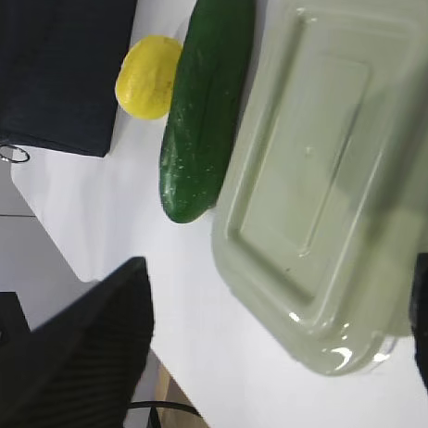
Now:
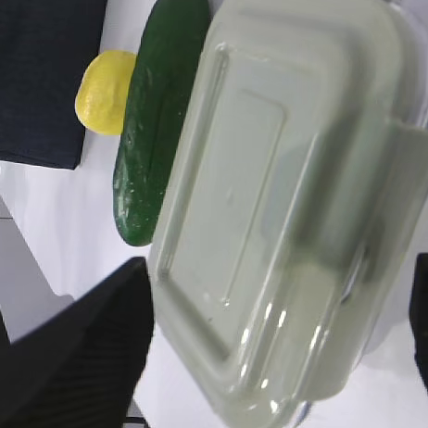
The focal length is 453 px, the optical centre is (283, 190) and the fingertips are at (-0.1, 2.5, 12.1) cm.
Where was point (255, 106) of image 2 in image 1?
[336, 66]
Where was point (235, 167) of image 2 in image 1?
[315, 125]
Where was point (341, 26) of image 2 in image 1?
out of view
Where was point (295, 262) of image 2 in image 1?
[383, 209]
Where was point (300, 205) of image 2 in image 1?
[390, 152]
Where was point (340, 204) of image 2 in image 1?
out of view
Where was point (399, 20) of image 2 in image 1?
out of view
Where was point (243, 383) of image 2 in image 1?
[326, 325]
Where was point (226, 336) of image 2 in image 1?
[307, 283]
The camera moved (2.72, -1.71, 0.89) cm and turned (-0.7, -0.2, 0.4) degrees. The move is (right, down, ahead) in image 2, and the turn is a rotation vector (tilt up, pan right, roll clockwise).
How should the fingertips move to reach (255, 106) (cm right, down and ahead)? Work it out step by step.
Same point in image 1: (336, 66)
Lens distortion: small
Without the rotation = (336, 66) rotated by (0.7, 0.2, -0.4) degrees = (337, 60)
Parallax in x = 337 - 255 = 82 px
Pixels from centre = 337 - 283 = 54 px
Depth = (focal length · move right - pixels from centre · move ahead) / parallax = (453 · 2.72 - 54 · 0.89) / 82 = (1232.16 - 48.06) / 82 = 1184.1 / 82 = 14.4 cm
Right of the camera = (x - centre x) · depth / focal length = (255 - 283) · 14.4 / 453 = -0.9 cm
Down from the camera = (y - centre y) · depth / focal length = (106 - 190) · 14.4 / 453 = -2.7 cm
From the fingertips = (right, down, depth) - fingertips = (-0.9, -2.7, 14.4) - (-0.1, 2.5, 12.1) = (-0.8, -5.2, 2.3) cm
Between the fingers? no
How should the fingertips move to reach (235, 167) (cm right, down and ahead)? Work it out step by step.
Same point in image 1: (315, 125)
Lens distortion: small
Without the rotation = (315, 125) rotated by (0.7, 0.2, -0.4) degrees = (316, 119)
Parallax in x = 316 - 235 = 81 px
Pixels from centre = 316 - 283 = 33 px
Depth = (focal length · move right - pixels from centre · move ahead) / parallax = (453 · 2.72 - 33 · 0.89) / 81 = (1232.16 - 29.37) / 81 = 1202.79 / 81 = 14.8 cm
Right of the camera = (x - centre x) · depth / focal length = (235 - 283) · 14.8 / 453 = -1.6 cm
Down from the camera = (y - centre y) · depth / focal length = (167 - 190) · 14.8 / 453 = -0.8 cm
From the fingertips = (right, down, depth) - fingertips = (-1.6, -0.8, 14.8) - (-0.1, 2.5, 12.1) = (-1.5, -3.3, 2.7) cm
Between the fingers? no
